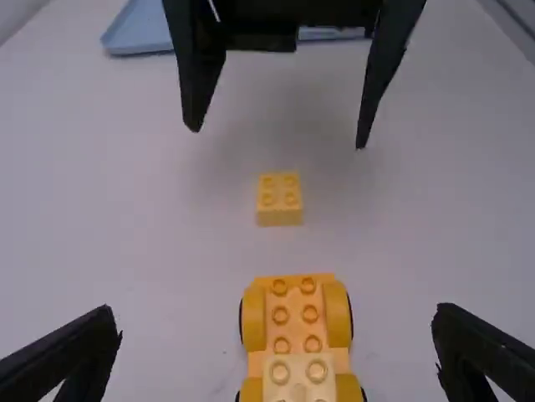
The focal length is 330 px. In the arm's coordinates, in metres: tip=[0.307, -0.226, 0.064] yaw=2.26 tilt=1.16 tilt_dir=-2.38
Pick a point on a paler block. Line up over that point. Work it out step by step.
Paler block: at (298, 379)
Spot straight below the gripper: (297, 375)
Error right in the picture ≈ 0.001 m
Error up in the picture ≈ -0.002 m
Picture right, in the arm's axes = (cos(yaw), sin(yaw)) = (cos(2.26), sin(2.26)) = (-0.636, 0.772)
Picture up, in the arm's axes = (-sin(yaw), cos(yaw)) = (-0.772, -0.636)
Move = error right × picture right + error up × picture up = 0.001 × (-0.636, 0.772) + (-0.002) × (-0.772, -0.636) = (0.001, 0.002) m
Goal = tip + move = (0.307, -0.226) + (0.001, 0.002) = (0.308, -0.224) m
Distance to move = √(0.001² + 0.002²) = 0.002 m
Lined up before moving (within 0.02 m)? 0.002 < 0.02, so yes
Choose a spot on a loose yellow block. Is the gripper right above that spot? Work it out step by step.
Loose yellow block: at (280, 200)
Spot straight below the gripper: (297, 375)
Error right in the picture ≈ -0.009 m
Error up in the picture ≈ 0.114 m
Picture right, in the arm's axes = (cos(yaw), sin(yaw)) = (cos(2.26), sin(2.26)) = (-0.636, 0.772)
Picture up, in the arm's axes = (-sin(yaw), cos(yaw)) = (-0.772, -0.636)
Move = error right × picture right + error up × picture up = -0.009 × (-0.636, 0.772) + 0.114 × (-0.772, -0.636) = (-0.082, -0.079) m
Goal = tip + move = (0.307, -0.226) + (-0.082, -0.079) = (0.225, -0.305) m
Distance to move = √((-0.082)² + (-0.079)²) = 0.114 m
Lined up (within 0.02 m)? 0.114 ≥ 0.02, so no
